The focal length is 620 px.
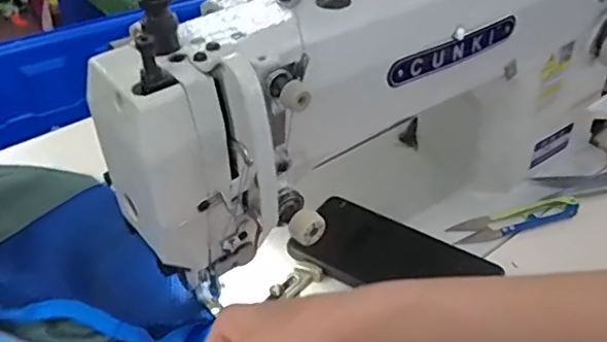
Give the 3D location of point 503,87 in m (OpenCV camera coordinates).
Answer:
(0.160, -0.067, 0.492)

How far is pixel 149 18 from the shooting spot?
0.326m

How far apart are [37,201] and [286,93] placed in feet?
0.996

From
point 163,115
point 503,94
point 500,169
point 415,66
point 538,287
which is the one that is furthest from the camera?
point 500,169

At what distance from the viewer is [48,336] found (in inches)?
15.95

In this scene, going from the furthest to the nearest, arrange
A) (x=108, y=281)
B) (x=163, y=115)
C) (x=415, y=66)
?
(x=108, y=281) → (x=415, y=66) → (x=163, y=115)

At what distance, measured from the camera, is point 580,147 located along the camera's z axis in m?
0.622

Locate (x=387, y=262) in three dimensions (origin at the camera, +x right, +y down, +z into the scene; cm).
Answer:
(7.1, 7.7, 52.0)

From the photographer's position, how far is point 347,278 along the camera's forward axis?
486mm

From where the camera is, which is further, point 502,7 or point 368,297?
point 502,7

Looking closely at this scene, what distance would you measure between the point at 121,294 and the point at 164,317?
3.5cm

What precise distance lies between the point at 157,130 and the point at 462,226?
1.036ft

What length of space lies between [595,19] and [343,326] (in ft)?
1.218

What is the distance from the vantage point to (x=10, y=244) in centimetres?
50.1

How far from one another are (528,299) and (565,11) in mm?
321

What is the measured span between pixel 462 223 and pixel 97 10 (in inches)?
63.12

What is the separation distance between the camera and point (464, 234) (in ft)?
1.733

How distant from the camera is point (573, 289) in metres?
0.340

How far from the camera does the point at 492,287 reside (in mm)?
345

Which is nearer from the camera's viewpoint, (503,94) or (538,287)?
(538,287)

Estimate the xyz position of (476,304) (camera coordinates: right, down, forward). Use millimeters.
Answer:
(96, 74, 342)

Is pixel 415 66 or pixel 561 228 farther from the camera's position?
pixel 561 228

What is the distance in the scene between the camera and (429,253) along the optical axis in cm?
51.2
